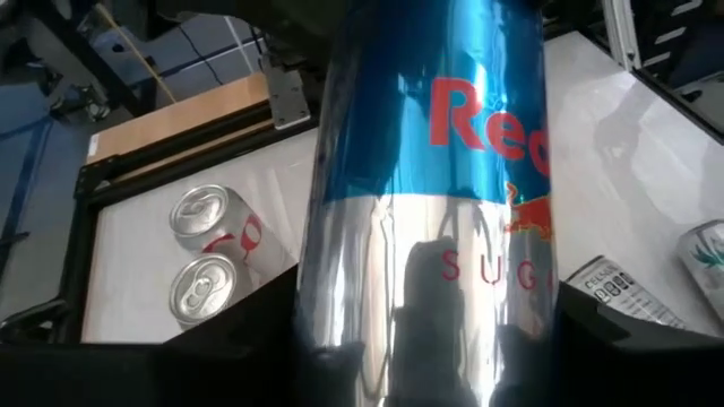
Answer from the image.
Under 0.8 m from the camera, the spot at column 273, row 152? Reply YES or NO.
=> YES.
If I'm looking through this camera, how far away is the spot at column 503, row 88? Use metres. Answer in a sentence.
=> The distance from the camera to the spot at column 503, row 88 is 0.071 m.
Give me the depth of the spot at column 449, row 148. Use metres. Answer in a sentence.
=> The spot at column 449, row 148 is at a depth of 0.066 m.
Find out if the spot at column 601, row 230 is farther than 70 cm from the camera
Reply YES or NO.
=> NO.
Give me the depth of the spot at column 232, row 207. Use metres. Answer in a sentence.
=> The z-distance from the camera to the spot at column 232, row 207 is 0.309 m.
